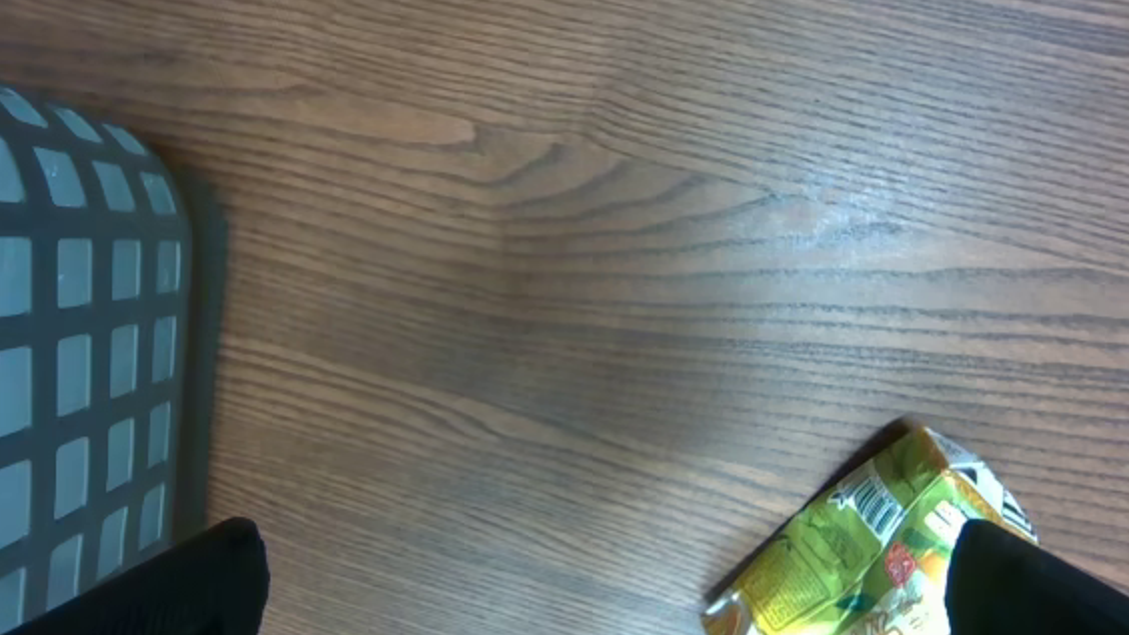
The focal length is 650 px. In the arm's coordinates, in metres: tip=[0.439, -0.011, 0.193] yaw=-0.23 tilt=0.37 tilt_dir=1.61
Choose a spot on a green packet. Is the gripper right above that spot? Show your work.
Green packet: pixel (825, 617)
Spot straight below the gripper: (637, 356)
Offset right in the image ≈ 0.078 m
Offset up in the image ≈ -0.097 m
Image right, in the arm's axes = (cos(yaw), sin(yaw)) = (cos(-0.23), sin(-0.23)) = (0.974, -0.228)
Image up, in the arm's axes = (-sin(yaw), cos(yaw)) = (0.228, 0.974)
Move = offset right · image right + offset up · image up = 0.078 · (0.974, -0.228) + (-0.097) · (0.228, 0.974) = (0.054, -0.112) m
New position = tip + move = (0.439, -0.011) + (0.054, -0.112) = (0.493, -0.123) m
Length of the move = √(0.054² + (-0.112)²) = 0.124 m
Lined up (within 0.02 m)? 0.124 ≥ 0.02, so no
